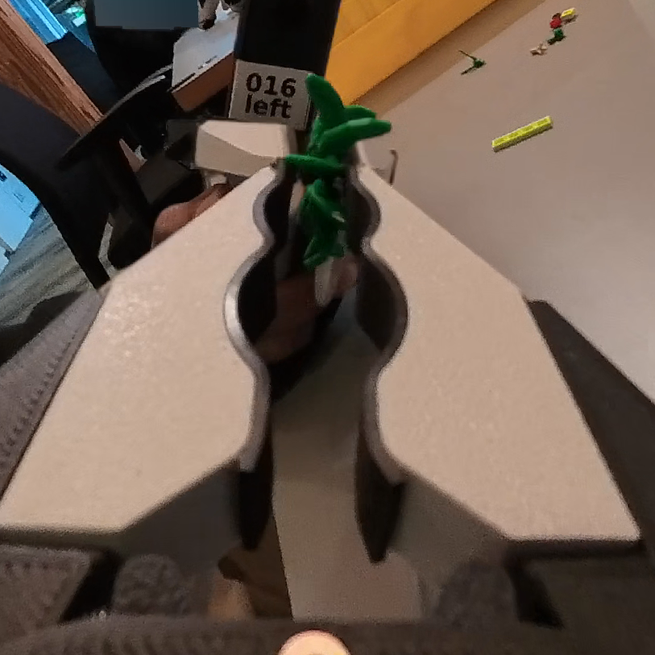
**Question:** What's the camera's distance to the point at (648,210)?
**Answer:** About 23.9 centimeters.

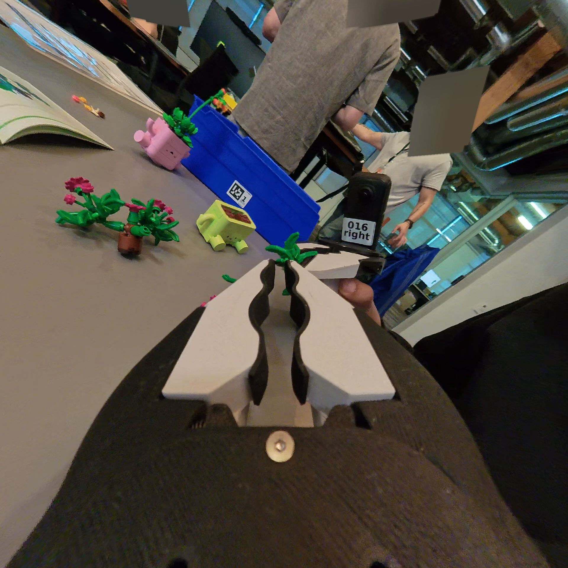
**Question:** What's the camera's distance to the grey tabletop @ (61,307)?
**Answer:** About 13.2 centimeters.

